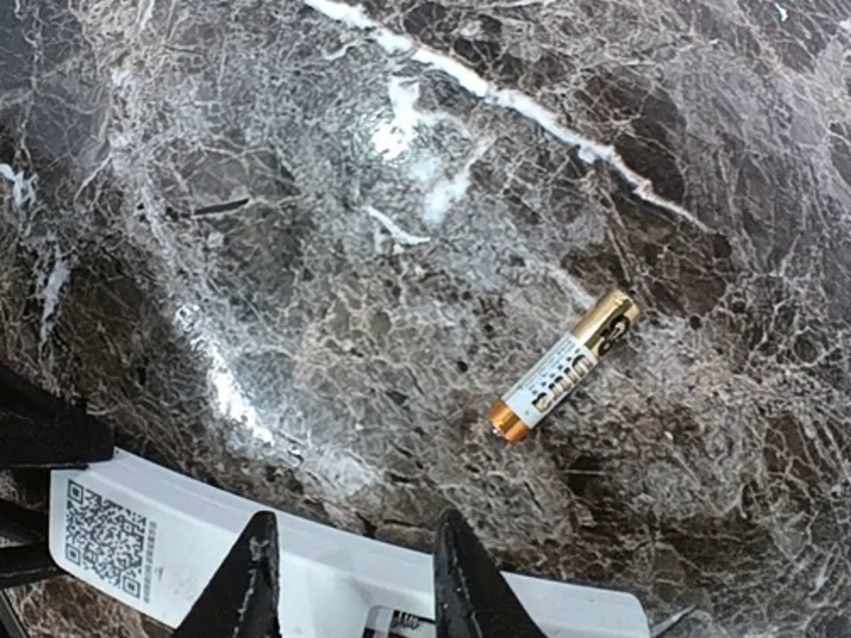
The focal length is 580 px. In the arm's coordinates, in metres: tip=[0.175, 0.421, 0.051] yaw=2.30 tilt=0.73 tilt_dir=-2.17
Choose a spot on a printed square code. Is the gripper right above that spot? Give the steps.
Printed square code: at (107, 537)
Going straight down, the gripper lands at: (392, 496)
Offset right in the picture ~ -0.068 m
Offset up in the picture ~ -0.013 m
Picture right, in the arm's axes = (cos(yaw), sin(yaw)) = (cos(2.30), sin(2.30)) = (-0.666, 0.746)
Picture up, in the arm's axes = (-sin(yaw), cos(yaw)) = (-0.746, -0.666)
Move = offset right * picture right + offset up * picture up = -0.068 * (-0.666, 0.746) + (-0.013) * (-0.746, -0.666) = (0.055, -0.042) m
New position = tip + move = (0.175, 0.421) + (0.055, -0.042) = (0.230, 0.379) m
Length of the move = sqrt(0.055**2 + (-0.042)**2) = 0.069 m
Lined up (within 0.02 m)? 0.069 >= 0.02, so no
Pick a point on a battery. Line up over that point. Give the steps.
Battery: at (570, 358)
Going straight down, the gripper lands at: (392, 496)
Offset right in the picture ~ 0.042 m
Offset up in the picture ~ 0.031 m
Picture right, in the arm's axes = (cos(yaw), sin(yaw)) = (cos(2.30), sin(2.30)) = (-0.666, 0.746)
Picture up, in the arm's axes = (-sin(yaw), cos(yaw)) = (-0.746, -0.666)
Move = offset right * picture right + offset up * picture up = 0.042 * (-0.666, 0.746) + 0.031 * (-0.746, -0.666) = (-0.051, 0.011) m
New position = tip + move = (0.175, 0.421) + (-0.051, 0.011) = (0.124, 0.432) m
Length of the move = sqrt((-0.051)**2 + 0.011**2) = 0.052 m
Lined up before moving (within 0.02 m)? 0.052 >= 0.02, so no
